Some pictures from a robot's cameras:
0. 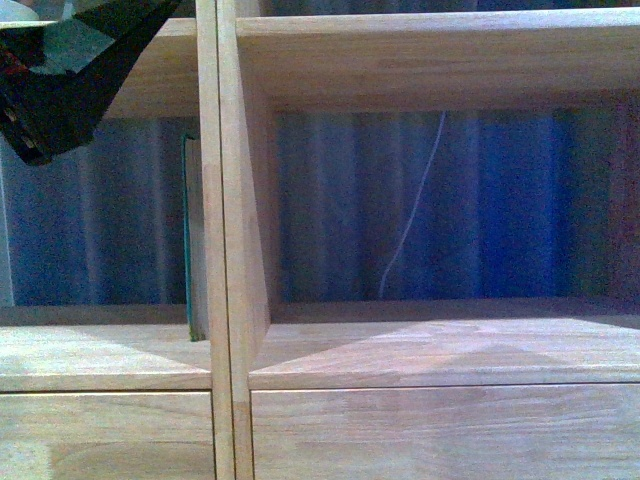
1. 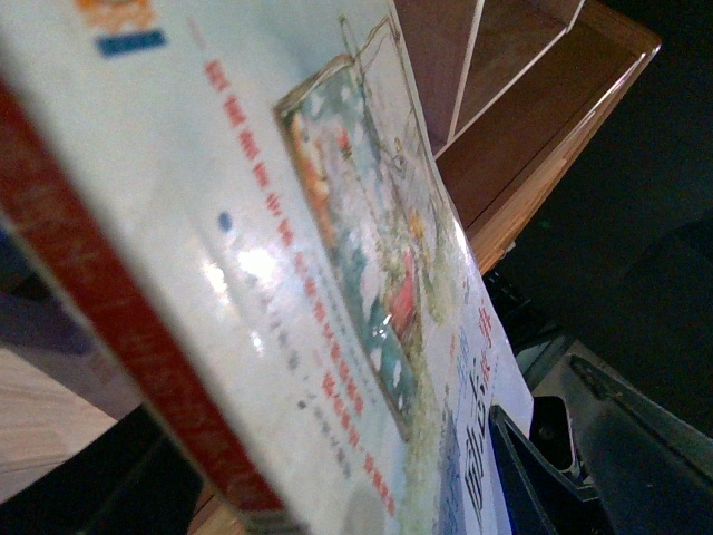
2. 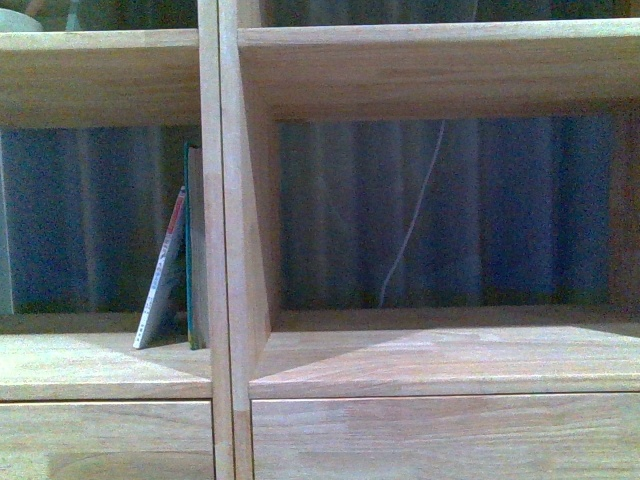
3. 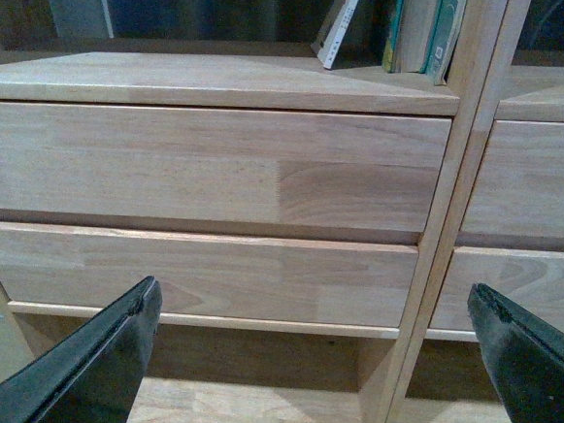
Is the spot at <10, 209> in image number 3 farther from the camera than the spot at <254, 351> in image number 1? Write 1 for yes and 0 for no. 1
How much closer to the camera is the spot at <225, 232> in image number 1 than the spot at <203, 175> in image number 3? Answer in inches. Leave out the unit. 14
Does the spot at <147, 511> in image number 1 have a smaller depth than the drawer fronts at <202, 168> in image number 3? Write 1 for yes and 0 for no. 1
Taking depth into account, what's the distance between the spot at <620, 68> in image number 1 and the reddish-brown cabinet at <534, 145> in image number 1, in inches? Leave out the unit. 10
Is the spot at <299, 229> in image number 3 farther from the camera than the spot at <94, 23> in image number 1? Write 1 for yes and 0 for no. 1
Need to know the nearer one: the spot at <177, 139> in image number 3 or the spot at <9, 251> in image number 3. spot at <177, 139> in image number 3
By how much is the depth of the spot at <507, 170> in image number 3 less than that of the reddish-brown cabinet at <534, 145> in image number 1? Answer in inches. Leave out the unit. 18
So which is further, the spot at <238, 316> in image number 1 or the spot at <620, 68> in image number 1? spot at <620, 68> in image number 1
